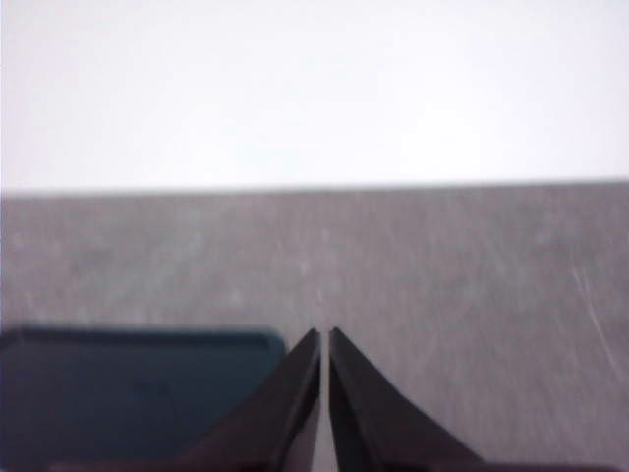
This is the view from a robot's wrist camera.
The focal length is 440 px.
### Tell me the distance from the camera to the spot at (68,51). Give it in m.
0.66 m

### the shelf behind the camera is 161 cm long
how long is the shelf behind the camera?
the shelf is 161 cm long.

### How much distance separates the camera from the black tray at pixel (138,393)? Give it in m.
0.32 m

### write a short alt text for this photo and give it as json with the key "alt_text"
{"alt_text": "blurry view of a dark flat object on a grey surface with a gripper at the bottom edge"}

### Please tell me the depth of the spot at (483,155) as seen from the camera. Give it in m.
0.69 m

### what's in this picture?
it's a blurry view past a dark gripper of a grey surface with a dark, flat, round-cornered object on the left and a plain white background behind.

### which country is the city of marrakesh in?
marrakesh is in morocco.

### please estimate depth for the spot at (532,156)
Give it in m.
0.68 m

